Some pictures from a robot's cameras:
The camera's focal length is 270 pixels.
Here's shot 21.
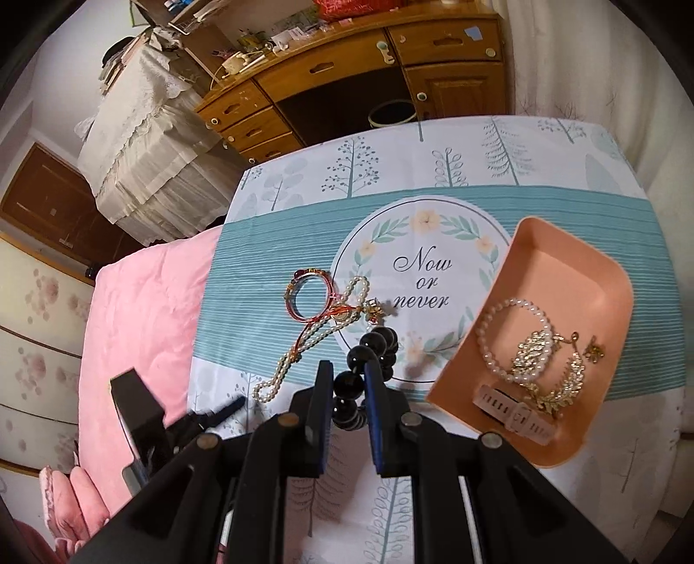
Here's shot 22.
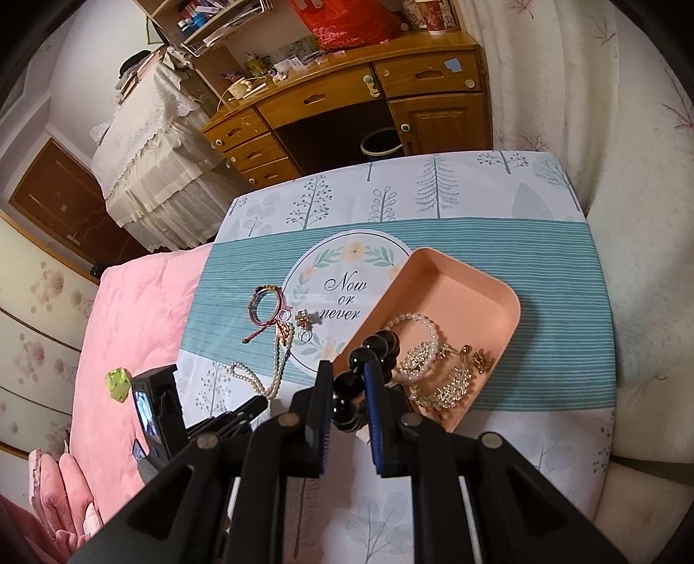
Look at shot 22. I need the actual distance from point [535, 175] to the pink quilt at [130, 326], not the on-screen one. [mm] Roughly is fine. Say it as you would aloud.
one thousand three hundred twenty millimetres
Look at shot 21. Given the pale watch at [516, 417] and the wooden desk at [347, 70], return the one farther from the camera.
the wooden desk
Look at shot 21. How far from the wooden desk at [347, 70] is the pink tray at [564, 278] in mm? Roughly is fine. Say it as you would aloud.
eight hundred seventy-one millimetres
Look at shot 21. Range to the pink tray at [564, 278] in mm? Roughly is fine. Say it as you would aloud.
one hundred eighty-nine millimetres
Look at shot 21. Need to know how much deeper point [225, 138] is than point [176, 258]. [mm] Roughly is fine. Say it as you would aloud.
two hundred forty-three millimetres
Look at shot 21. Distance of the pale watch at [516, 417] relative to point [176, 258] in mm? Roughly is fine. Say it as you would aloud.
eight hundred eighty-nine millimetres
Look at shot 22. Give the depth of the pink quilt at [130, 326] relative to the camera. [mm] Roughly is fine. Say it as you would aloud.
eight hundred twenty-one millimetres
